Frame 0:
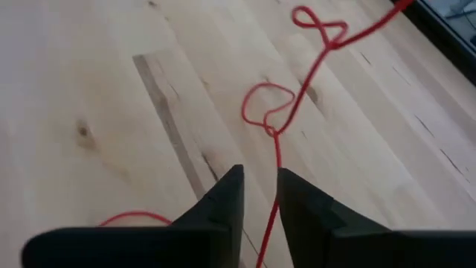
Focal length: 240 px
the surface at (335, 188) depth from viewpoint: 18.8 cm
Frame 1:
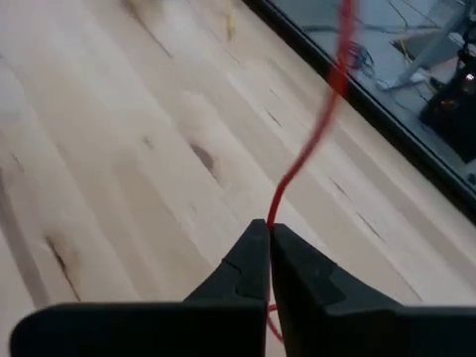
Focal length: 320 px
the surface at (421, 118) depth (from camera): 221.6 cm
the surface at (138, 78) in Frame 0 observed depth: 19.2 cm
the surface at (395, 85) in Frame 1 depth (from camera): 237.1 cm
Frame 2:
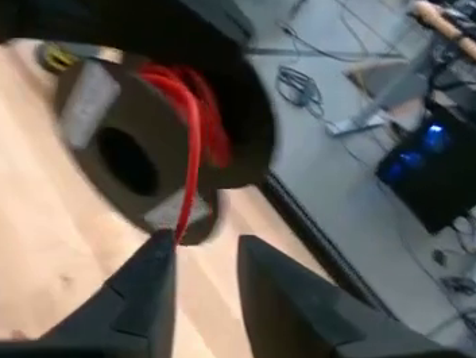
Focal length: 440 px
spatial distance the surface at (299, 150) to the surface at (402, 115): 135.8 cm
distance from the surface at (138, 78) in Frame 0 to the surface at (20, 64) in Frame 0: 8.2 cm
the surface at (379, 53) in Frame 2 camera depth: 411.2 cm
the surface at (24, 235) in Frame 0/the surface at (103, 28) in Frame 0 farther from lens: the surface at (103, 28) in Frame 0
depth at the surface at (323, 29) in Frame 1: 256.6 cm
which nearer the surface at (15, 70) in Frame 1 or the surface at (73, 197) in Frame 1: the surface at (73, 197) in Frame 1
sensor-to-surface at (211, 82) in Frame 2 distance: 13.2 cm
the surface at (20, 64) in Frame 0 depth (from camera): 17.5 cm
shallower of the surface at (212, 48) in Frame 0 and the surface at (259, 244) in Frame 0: the surface at (259, 244) in Frame 0
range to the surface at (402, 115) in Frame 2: 328.4 cm
